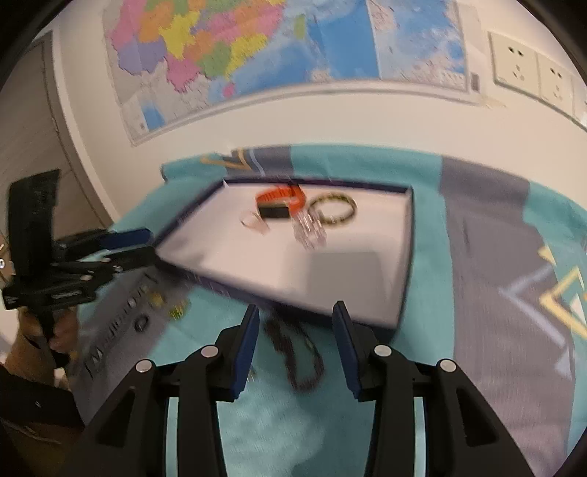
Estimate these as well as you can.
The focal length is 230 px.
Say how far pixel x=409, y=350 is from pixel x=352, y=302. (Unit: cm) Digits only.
6.3
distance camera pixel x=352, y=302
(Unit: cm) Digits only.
18.2
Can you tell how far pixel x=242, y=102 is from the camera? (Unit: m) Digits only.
0.348
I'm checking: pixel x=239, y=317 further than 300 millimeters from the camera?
no
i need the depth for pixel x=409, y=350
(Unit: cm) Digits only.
14.0
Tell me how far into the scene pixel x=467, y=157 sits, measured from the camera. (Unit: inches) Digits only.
9.7
